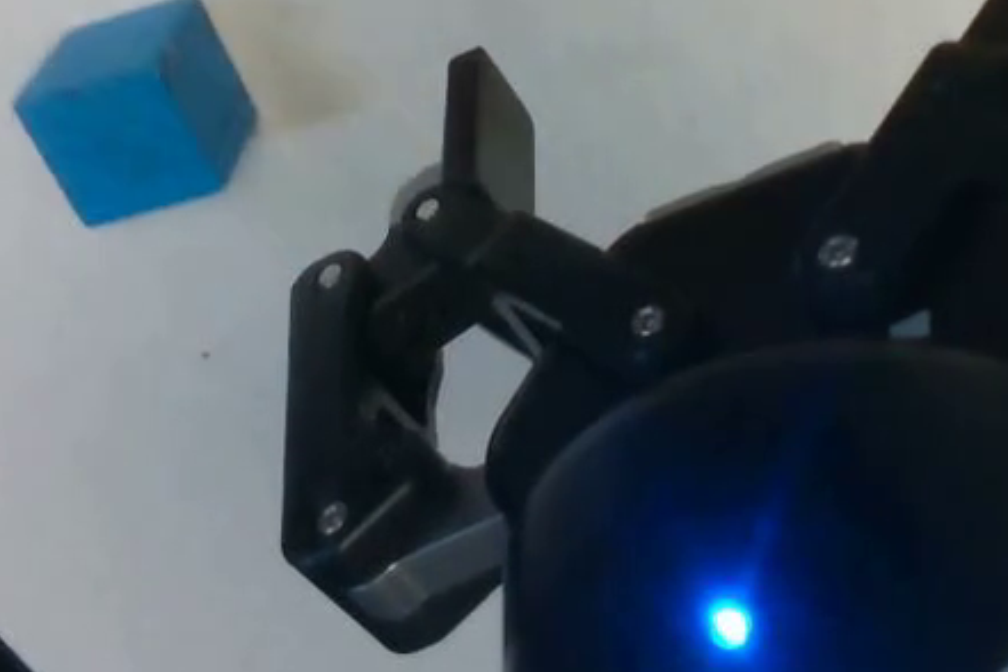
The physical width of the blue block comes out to 6.6 centimeters.
